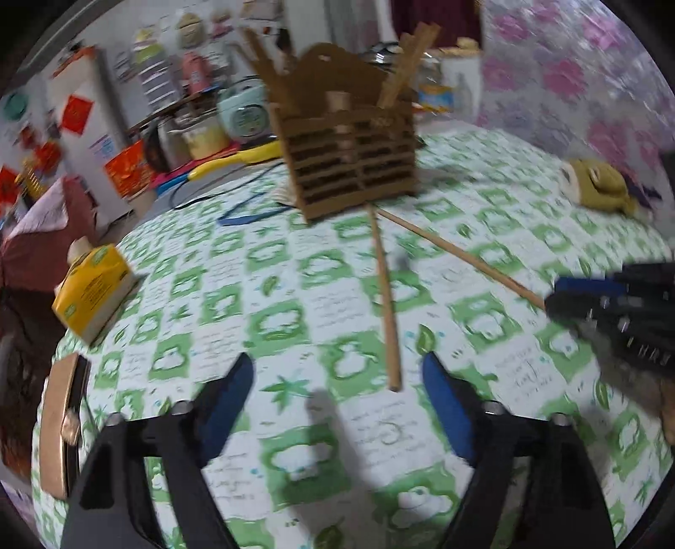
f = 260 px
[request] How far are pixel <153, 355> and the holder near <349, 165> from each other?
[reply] 26.1 centimetres.
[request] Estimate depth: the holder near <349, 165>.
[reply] 24.6 centimetres.
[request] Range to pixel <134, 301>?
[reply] 23.9 centimetres.
